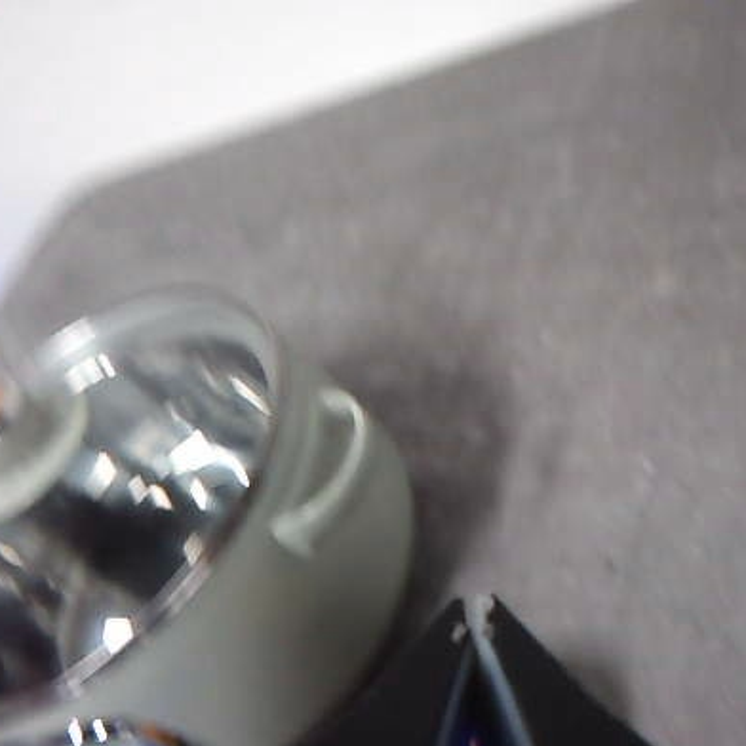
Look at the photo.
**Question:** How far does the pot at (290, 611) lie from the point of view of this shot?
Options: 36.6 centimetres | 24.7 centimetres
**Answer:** 36.6 centimetres

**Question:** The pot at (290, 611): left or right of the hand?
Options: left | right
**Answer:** left

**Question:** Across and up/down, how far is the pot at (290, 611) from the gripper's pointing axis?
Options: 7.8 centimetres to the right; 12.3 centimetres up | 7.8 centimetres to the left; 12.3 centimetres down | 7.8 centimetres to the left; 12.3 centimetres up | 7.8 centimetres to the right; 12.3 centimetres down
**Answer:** 7.8 centimetres to the left; 12.3 centimetres down

